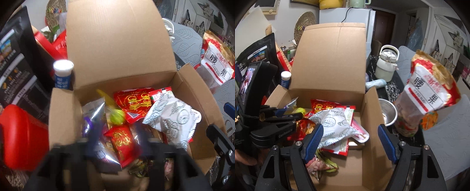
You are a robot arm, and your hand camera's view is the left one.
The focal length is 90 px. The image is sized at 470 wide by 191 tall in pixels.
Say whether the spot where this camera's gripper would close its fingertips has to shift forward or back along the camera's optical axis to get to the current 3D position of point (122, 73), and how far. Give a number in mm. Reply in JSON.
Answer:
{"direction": "forward", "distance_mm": 24}

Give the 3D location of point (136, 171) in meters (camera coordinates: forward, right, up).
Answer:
(0.134, 0.038, -0.143)

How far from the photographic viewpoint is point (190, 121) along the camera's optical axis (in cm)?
10.1

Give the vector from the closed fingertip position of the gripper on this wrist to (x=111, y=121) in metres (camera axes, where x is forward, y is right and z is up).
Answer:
(0.014, -0.009, -0.001)

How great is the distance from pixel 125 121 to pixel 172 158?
10.6 centimetres

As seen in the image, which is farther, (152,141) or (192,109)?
(192,109)

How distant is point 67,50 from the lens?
0.124 metres

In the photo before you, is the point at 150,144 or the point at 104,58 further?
the point at 104,58

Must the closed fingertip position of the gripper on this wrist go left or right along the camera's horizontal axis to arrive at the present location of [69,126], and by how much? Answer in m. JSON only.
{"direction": "left", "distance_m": 0.064}

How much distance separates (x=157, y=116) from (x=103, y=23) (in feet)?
0.621

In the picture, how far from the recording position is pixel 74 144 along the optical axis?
73 millimetres

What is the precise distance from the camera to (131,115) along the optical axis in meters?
0.155

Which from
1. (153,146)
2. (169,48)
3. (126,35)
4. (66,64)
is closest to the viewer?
(153,146)

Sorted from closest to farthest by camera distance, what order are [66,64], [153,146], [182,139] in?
[153,146] → [182,139] → [66,64]

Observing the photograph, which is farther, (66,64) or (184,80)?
(184,80)

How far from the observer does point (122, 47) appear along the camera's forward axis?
0.468ft

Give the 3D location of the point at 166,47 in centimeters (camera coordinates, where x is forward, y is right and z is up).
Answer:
(15.8, 11.4, 11.8)

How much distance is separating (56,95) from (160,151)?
0.465 ft

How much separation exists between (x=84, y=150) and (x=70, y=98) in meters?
0.091

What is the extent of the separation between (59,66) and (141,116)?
15.7 centimetres

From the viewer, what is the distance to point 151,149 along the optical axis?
63 mm

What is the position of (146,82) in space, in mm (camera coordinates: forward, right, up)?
(185, 63, 36)

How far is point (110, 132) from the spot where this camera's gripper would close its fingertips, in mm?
22

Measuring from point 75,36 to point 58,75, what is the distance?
79 mm

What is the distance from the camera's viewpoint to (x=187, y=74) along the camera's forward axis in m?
0.153

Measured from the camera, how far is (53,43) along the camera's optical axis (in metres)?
0.210

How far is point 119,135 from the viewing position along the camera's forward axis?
0.131m
